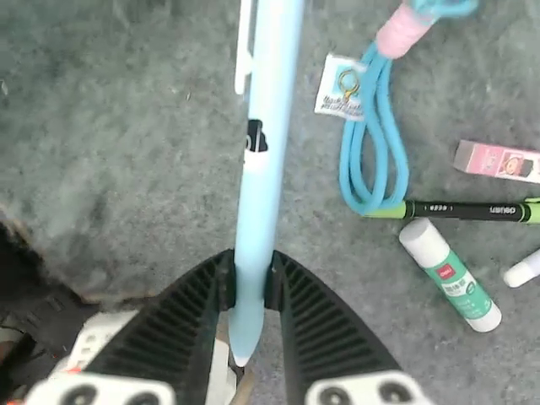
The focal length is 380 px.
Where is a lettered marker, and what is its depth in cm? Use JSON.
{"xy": [467, 209], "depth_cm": 21.9}
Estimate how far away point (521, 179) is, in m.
0.209
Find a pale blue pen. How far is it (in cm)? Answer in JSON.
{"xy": [266, 152], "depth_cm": 11.1}
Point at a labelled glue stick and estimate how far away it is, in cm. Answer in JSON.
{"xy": [448, 277], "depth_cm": 22.0}
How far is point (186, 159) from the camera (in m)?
0.207
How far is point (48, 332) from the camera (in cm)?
23.2
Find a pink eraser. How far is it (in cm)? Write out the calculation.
Pixel: (498, 161)
Edge pixels: (495, 177), (500, 146)
Apparent span = √((500 − 495)² + (177 − 146)²) = 31 px
Real span ≈ 1.7 cm
Depth = focal length × real span ÷ apparent span = 380 × 1.7 ÷ 31 = 20.8 cm
